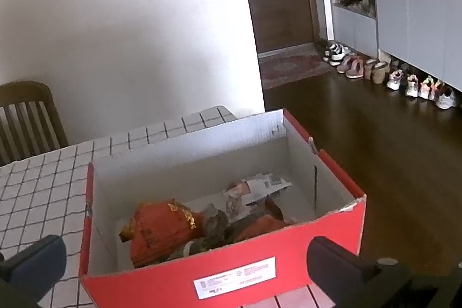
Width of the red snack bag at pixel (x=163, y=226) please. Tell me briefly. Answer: About 8.1 centimetres, judging by the image.
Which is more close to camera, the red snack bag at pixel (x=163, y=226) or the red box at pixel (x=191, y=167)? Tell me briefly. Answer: The nearer one is the red snack bag.
